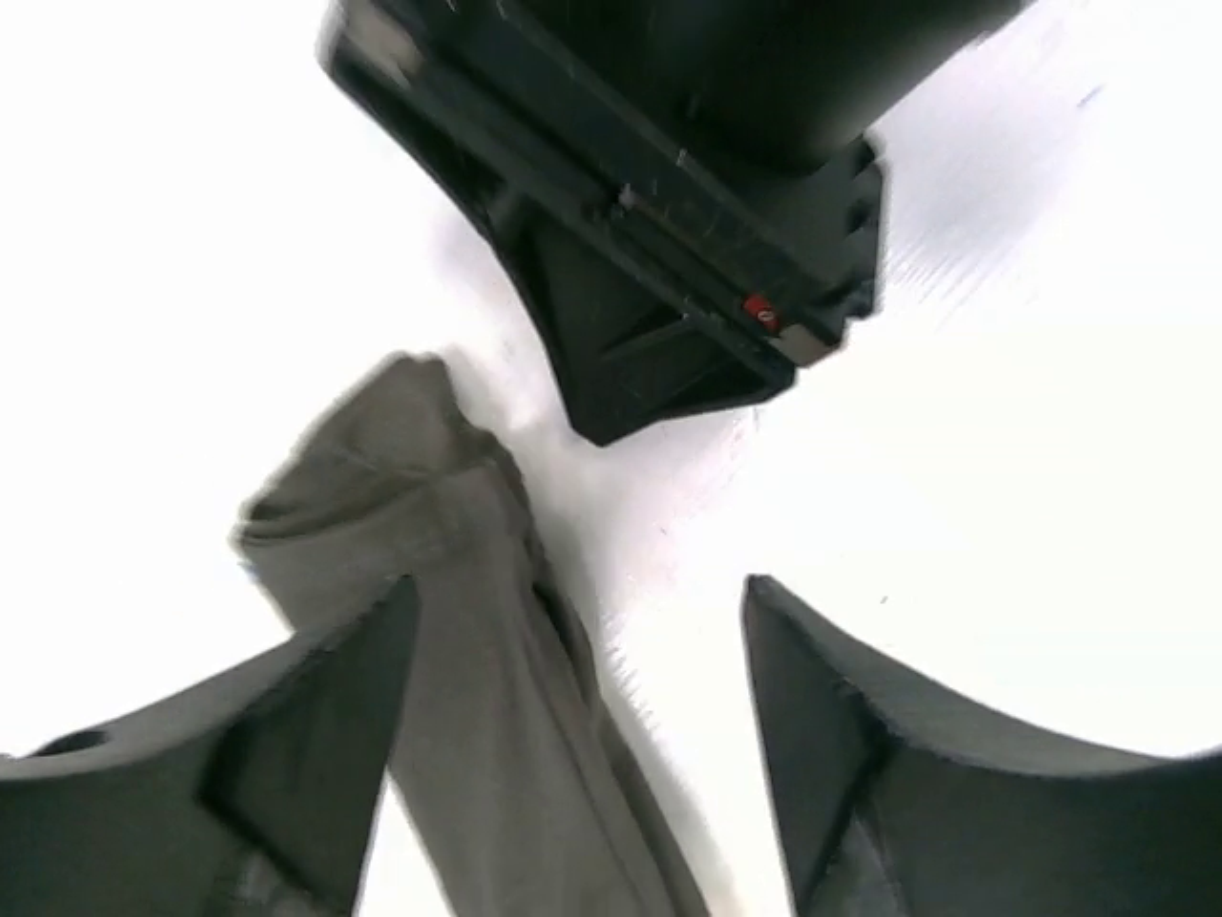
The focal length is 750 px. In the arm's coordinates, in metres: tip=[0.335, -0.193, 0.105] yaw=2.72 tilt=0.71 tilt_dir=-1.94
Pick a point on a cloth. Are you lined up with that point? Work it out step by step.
Cloth: pixel (527, 797)
Spot straight below the gripper: (607, 501)
Error right in the picture: about -0.021 m
Error up in the picture: about -0.082 m
Picture right, in the arm's axes = (cos(yaw), sin(yaw)) = (cos(2.72), sin(2.72)) = (-0.912, 0.409)
Picture up, in the arm's axes = (-sin(yaw), cos(yaw)) = (-0.409, -0.912)
Move = error right * picture right + error up * picture up = -0.021 * (-0.912, 0.409) + (-0.082) * (-0.409, -0.912) = (0.053, 0.066) m
Target = tip + move = (0.335, -0.193) + (0.053, 0.066) = (0.388, -0.127) m
Distance to move = sqrt(0.053^2 + 0.066^2) = 0.085 m
Lined up (within 0.02 m)? 0.085 >= 0.02, so no
